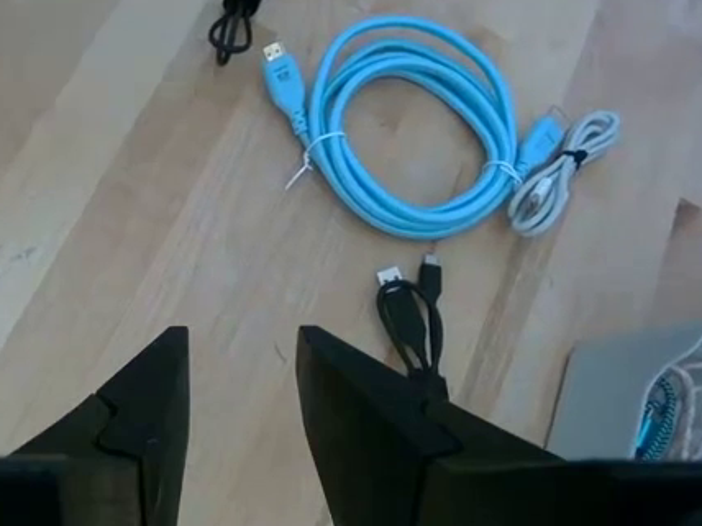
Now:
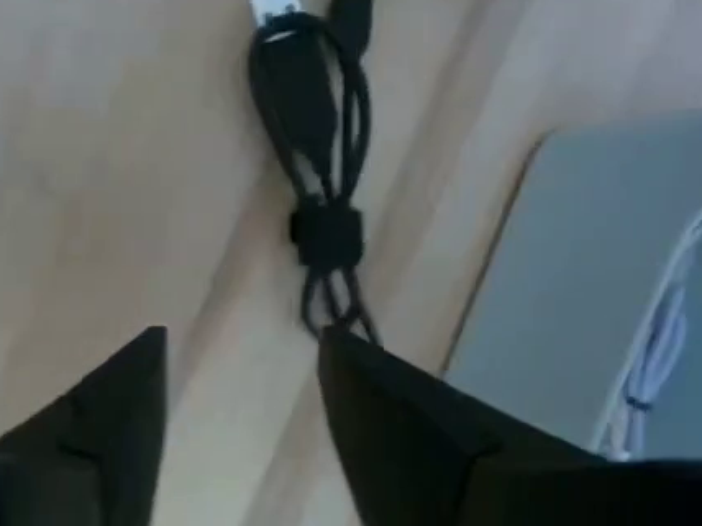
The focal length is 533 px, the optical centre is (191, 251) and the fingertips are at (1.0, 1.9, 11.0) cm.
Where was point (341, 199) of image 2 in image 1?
[432, 368]
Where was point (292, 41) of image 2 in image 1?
[398, 292]
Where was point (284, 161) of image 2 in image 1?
[400, 351]
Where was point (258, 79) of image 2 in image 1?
[382, 310]
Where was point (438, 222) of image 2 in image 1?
[505, 396]
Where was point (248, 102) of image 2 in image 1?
[378, 321]
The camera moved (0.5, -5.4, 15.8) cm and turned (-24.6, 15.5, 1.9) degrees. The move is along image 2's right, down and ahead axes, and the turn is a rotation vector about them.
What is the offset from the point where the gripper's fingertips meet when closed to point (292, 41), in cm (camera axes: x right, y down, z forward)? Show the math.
Same point in image 1: (398, 292)
Lens distortion: small
Corrected for the turn = (398, 292) rotated by (24.6, -15.5, -1.9) degrees = (247, 54)
Shift in x = 247 - 292 = -45 px
Pixels from centre = 247 - 191 = 56 px
Depth = (focal length * move right - pixels from centre * move ahead) / shift = (533 * 0.5 - 56 * 15.8) / (-45) = (266.5 - 884.8) / (-45) = -618.3 / (-45) = 13.7 cm
Right of the camera = (x - centre x) * depth / focal length = (292 - 191) * 13.7 / 533 = 2.6 cm
Down from the camera = (y - centre y) * depth / focal length = (41 - 251) * 13.7 / 533 = -5.4 cm
From the fingertips = (right, down, depth) - fingertips = (2.6, -5.4, 13.7) - (1.0, 1.9, 11.0) = (1.6, -7.3, 2.7) cm
Between the fingers? no
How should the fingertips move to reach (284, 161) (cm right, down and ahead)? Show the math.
Same point in image 1: (400, 351)
Lens distortion: small
Corrected for the turn = (400, 351) rotated by (24.6, -15.5, -1.9) degrees = (245, 114)
Shift in y = 114 - 161 = -47 px
Pixels from centre = 114 - 251 = -137 px
Depth = (focal length * move down - pixels from centre * move ahead) / shift = (533 * (-5.4) - (-137) * 15.8) / (-47) = (-2878.2 - (-2164.6)) / (-47) = -713.6 / (-47) = 15.2 cm
Right of the camera = (x - centre x) * depth / focal length = (284 - 191) * 15.2 / 533 = 2.7 cm
Down from the camera = (y - centre y) * depth / focal length = (161 - 251) * 15.2 / 533 = -2.6 cm
From the fingertips = (right, down, depth) - fingertips = (2.7, -2.6, 15.2) - (1.0, 1.9, 11.0) = (1.7, -4.5, 4.2) cm
Between the fingers? no
